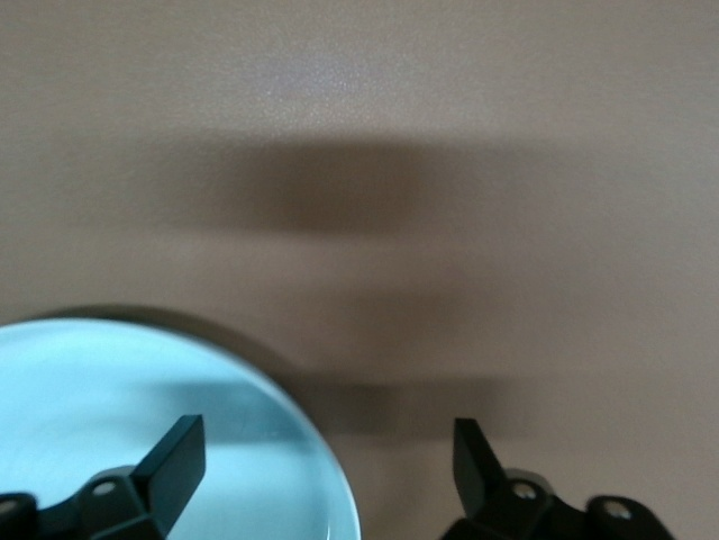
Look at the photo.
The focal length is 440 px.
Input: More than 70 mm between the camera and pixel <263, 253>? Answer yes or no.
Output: Yes
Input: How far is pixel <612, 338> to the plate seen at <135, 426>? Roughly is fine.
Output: 184 mm
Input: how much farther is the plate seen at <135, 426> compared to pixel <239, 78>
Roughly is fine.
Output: 26 mm
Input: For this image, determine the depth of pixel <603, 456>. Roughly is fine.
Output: 177 mm
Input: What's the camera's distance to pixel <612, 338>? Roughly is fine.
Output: 164 mm
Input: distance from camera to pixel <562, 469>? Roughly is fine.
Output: 178 mm
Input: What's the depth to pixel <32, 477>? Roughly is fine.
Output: 167 mm
